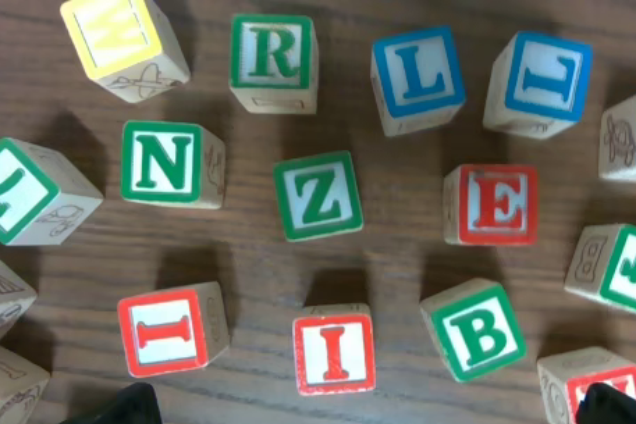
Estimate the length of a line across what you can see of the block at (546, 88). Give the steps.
True size ≈ 3.7 cm
Endpoints: (492, 77), (586, 96)
Apparent size = √((586 − 492)² + (96 − 77)²) = 96 px
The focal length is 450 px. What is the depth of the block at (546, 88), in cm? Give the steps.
Depth = focal length × true size ÷ apparent size = 450 × 3.7 ÷ 96 = 17.3 cm
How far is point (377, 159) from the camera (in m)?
0.200
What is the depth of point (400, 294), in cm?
20.1
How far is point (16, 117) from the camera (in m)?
0.196
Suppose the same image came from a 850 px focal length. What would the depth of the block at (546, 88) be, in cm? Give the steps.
Depth = focal length × true size ÷ apparent size = 850 × 3.7 ÷ 96 = 32.8 cm
